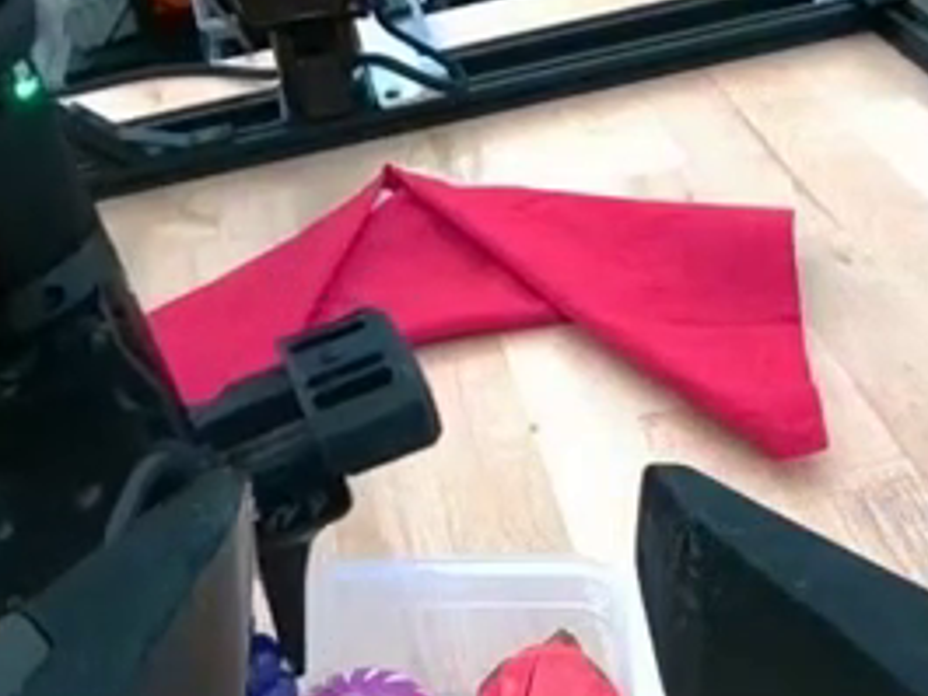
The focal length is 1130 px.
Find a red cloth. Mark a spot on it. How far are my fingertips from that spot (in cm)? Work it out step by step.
Where the fingertips would meet: at (443, 507), depth ≈ 10.9 cm
Red cloth: at (474, 260), depth ≈ 61.1 cm
Ahead = object depth − fingertip depth = 61.1 − 10.9 = 50.2 cm
Right of the fingertips ≈ 6.6 cm
Down from the fingertips ≈ -4.9 cm
Total distance = √(ahead² + right² + down²) = √(50.2² + 6.6² + (-4.9)²) = 50.9 cm
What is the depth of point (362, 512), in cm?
49.1
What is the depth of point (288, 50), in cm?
72.8
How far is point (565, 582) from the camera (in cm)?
41.4
